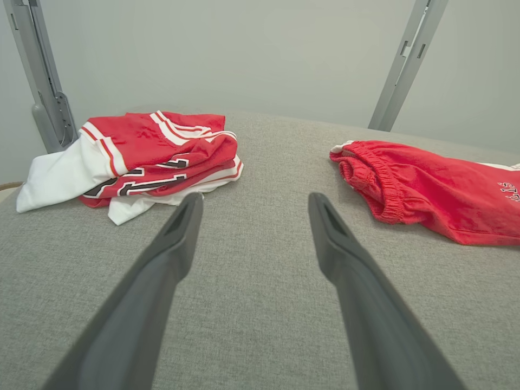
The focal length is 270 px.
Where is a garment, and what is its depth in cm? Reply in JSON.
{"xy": [142, 155], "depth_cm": 26.6}
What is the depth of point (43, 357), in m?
0.170
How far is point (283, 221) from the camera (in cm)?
26.9
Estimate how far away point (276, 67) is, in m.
0.741
